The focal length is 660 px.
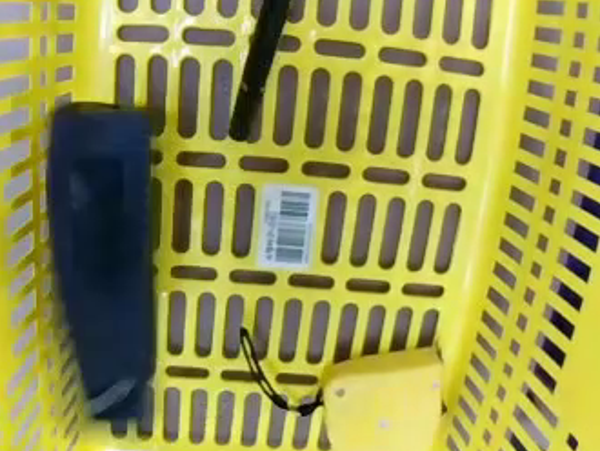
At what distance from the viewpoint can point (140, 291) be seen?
0.768ft

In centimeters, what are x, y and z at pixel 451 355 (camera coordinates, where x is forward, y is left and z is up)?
(28.7, -6.9, -5.6)

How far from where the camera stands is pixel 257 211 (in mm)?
254

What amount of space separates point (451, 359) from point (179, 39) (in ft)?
0.577

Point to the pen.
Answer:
(271, 17)

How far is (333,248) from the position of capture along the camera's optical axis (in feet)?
0.864

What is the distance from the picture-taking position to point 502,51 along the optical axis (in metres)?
0.243

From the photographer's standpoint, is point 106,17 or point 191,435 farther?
point 191,435

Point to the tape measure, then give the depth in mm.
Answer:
(386, 411), 280 mm

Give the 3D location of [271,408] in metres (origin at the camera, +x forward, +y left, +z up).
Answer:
(0.286, 0.011, -0.080)

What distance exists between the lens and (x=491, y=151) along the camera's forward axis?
0.830 feet

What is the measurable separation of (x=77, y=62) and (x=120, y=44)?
0.017 metres

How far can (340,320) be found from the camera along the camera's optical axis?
0.908 ft

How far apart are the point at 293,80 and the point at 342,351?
0.116 metres

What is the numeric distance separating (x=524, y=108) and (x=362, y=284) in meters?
0.096

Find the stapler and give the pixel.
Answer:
(100,253)

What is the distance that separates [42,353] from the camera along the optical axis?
22.3 centimetres

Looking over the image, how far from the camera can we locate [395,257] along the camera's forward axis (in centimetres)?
26.8
